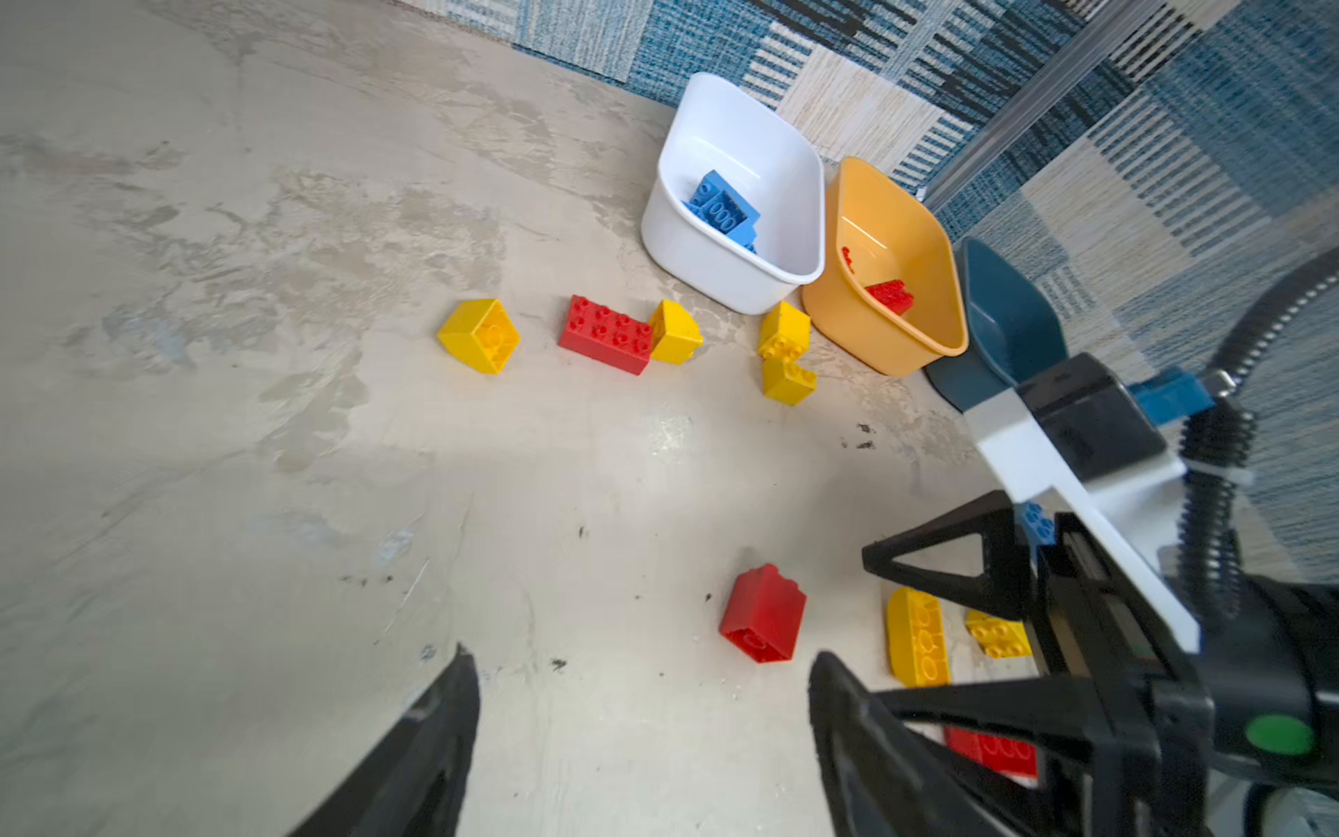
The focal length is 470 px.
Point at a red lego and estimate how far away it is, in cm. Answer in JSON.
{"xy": [764, 612], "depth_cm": 26.8}
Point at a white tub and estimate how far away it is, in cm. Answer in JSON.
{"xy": [727, 134], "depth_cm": 52.6}
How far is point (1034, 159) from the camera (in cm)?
68.0
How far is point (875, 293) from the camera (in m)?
0.46
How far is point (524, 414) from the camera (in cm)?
29.6
